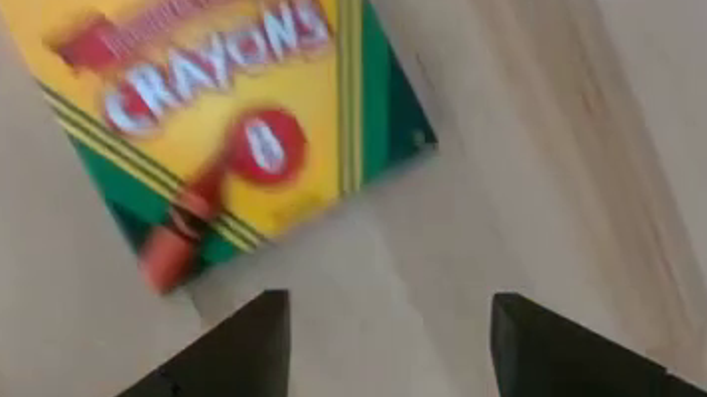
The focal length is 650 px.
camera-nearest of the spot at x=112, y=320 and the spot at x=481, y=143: the spot at x=112, y=320
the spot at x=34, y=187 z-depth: 13.4cm
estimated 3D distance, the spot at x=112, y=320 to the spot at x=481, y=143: 9.6cm
